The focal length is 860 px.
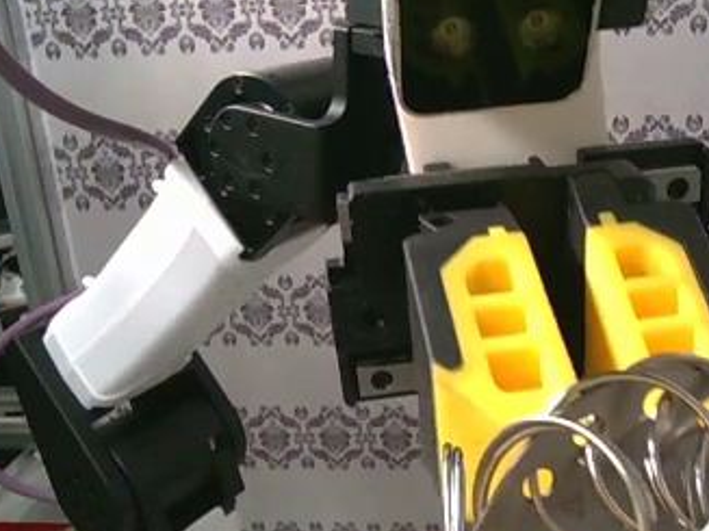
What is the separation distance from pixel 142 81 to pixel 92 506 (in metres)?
0.402

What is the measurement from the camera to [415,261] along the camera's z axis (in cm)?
17.8

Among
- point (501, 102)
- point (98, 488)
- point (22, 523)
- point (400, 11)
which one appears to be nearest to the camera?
point (400, 11)

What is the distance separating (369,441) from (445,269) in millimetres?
671

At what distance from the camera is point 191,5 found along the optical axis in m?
0.717

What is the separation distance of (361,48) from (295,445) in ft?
2.009

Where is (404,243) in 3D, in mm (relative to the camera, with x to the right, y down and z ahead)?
(11, -5, 183)

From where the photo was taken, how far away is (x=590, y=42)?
0.178 m

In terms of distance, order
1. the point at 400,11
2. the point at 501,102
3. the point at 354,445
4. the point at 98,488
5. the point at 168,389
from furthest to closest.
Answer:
the point at 354,445
the point at 168,389
the point at 98,488
the point at 501,102
the point at 400,11

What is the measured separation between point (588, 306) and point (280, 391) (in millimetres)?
667

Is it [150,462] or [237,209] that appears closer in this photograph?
[237,209]

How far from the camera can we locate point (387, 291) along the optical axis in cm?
20.8

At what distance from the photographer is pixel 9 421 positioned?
3.999ft

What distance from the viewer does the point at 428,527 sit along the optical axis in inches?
33.38

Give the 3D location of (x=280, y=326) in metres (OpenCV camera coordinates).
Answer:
(-0.066, 0.056, 0.802)

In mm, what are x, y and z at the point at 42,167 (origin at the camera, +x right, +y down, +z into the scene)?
(-272, -86, 784)

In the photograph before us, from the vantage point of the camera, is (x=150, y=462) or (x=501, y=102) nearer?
(x=501, y=102)

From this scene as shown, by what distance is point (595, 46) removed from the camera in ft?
0.609

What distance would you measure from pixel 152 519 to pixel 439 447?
337 mm

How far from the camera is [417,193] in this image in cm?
19.8

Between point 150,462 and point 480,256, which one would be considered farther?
point 150,462

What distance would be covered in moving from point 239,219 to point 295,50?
40.6cm

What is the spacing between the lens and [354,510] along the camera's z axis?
85.5 cm
